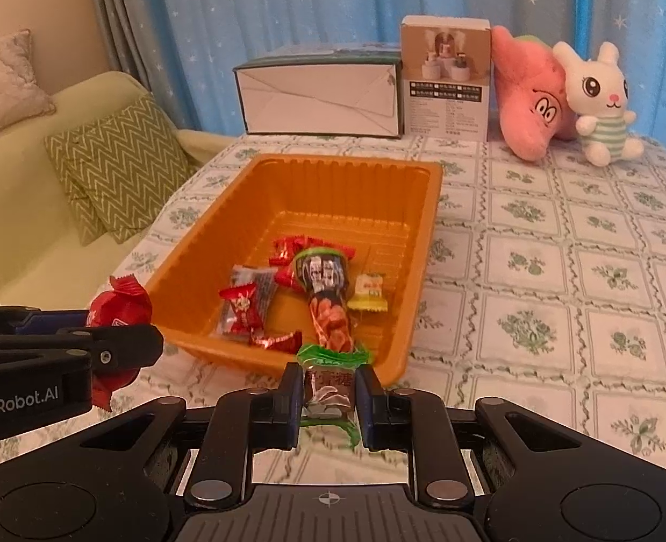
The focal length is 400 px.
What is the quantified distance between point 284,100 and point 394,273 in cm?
39.0

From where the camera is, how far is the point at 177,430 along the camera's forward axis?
78mm

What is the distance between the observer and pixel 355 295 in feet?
1.08

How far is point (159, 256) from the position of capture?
0.44 meters

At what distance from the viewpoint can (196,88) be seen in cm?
124.2

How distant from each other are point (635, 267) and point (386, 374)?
1.056 feet

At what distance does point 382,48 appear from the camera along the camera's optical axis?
617 mm

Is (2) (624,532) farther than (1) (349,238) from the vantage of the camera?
No

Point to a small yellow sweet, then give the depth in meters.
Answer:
[369,293], 0.326 meters

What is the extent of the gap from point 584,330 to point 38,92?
145.8 cm

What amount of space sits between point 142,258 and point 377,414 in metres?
0.42

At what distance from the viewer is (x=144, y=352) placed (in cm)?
14.4

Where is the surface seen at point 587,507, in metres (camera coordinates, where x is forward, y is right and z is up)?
(0.045, 0.040, -0.037)

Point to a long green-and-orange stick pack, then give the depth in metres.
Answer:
[327, 293], 0.317 metres

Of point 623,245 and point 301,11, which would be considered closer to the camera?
point 623,245

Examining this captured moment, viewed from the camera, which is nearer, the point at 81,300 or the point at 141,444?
the point at 141,444

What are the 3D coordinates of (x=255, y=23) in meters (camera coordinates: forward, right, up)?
(0.965, -0.215, 0.696)

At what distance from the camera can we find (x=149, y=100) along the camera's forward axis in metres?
1.15

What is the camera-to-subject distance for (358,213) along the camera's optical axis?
0.45m
